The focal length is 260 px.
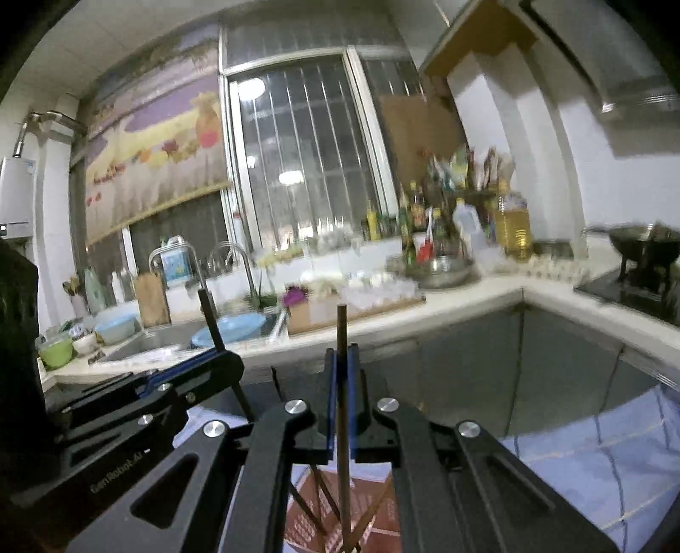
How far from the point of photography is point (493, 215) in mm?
833

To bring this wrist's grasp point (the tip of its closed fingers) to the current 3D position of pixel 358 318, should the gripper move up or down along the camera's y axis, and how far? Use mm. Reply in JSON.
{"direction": "down", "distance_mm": 35}

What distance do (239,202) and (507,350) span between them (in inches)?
49.06

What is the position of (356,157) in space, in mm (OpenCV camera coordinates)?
(72, -716, 1274)

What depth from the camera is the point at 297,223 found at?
4.245 feet

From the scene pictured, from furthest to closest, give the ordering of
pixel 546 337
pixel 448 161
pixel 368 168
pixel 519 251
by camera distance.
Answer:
pixel 368 168 > pixel 448 161 > pixel 519 251 > pixel 546 337

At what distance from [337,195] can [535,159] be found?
100.4 cm

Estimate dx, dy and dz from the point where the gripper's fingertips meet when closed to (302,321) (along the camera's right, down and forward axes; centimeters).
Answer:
(-11.4, 4.7, 59.0)

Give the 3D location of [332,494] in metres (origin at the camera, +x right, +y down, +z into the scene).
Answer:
(-0.010, 0.213, 0.214)

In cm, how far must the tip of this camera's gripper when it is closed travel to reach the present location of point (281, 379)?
55.7

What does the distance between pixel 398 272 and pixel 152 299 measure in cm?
114.4

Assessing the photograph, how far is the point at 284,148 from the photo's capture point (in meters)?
1.22

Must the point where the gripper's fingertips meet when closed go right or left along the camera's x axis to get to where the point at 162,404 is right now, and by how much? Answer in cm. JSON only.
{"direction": "left", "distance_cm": 7.8}

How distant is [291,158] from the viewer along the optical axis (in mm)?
1231

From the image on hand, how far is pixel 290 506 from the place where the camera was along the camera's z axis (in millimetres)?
192

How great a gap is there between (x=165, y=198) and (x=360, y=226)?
39.53 inches

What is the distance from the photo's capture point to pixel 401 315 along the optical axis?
0.66 metres

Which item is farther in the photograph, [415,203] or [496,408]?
[415,203]

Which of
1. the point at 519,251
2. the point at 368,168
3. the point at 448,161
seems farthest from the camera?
the point at 368,168

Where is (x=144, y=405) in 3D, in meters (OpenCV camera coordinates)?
(-0.083, 0.048, 0.078)

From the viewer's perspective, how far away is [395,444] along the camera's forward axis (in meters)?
0.07

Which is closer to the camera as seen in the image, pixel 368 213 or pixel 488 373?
pixel 488 373

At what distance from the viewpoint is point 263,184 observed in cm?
121.7

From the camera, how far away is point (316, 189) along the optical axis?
1.28 meters

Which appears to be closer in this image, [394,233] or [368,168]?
[394,233]

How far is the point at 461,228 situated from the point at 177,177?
1.33 meters

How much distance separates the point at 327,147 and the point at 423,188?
22.05 inches
